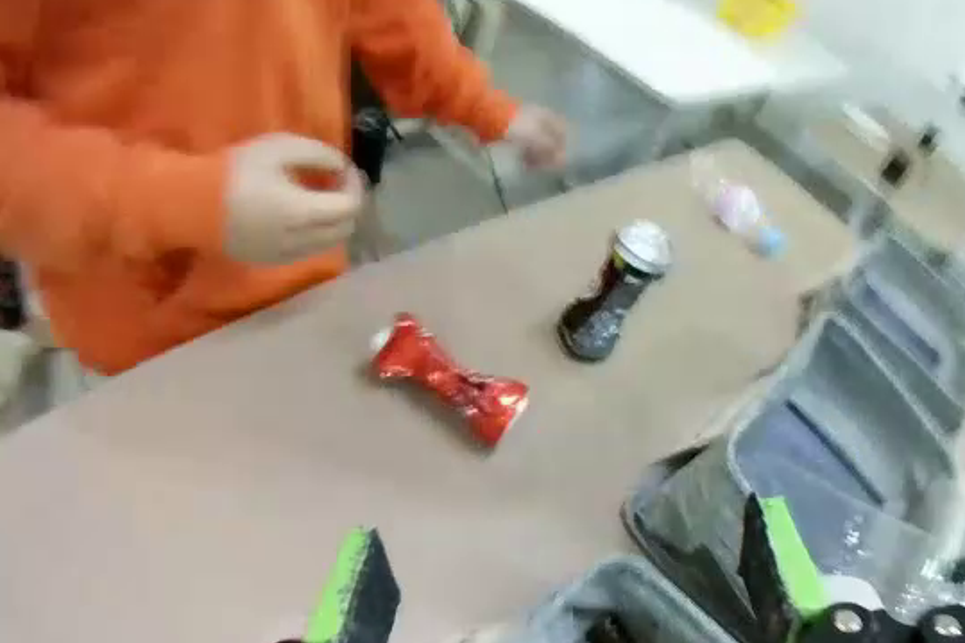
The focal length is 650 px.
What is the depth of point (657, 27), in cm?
142.1
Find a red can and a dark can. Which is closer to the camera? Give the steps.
Red can: at (448, 384), depth ≈ 46.8 cm
Dark can: at (613, 289), depth ≈ 52.4 cm
Depths: 46.8 < 52.4
Answer: red can
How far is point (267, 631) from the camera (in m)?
0.347
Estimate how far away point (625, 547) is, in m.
0.472
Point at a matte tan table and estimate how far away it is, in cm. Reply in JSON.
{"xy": [197, 455], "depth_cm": 40.1}
